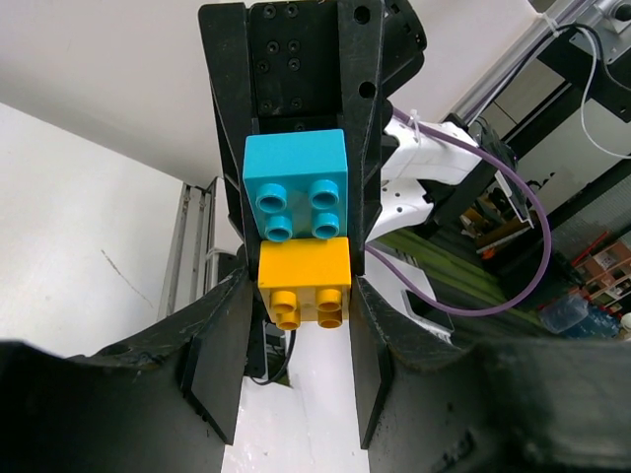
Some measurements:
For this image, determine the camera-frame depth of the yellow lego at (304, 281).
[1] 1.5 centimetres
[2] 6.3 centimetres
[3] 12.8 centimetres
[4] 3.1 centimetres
[3]
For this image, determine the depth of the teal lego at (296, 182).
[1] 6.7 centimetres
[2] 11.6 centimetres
[2]
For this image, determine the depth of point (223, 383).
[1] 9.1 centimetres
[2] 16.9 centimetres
[1]
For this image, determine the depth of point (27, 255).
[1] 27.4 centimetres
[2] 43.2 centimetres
[2]
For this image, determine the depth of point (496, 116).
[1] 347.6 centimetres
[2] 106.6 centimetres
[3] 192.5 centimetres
[1]
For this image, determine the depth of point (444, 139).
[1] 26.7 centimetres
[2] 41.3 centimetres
[2]
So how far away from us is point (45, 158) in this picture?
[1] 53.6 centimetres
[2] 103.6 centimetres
[1]
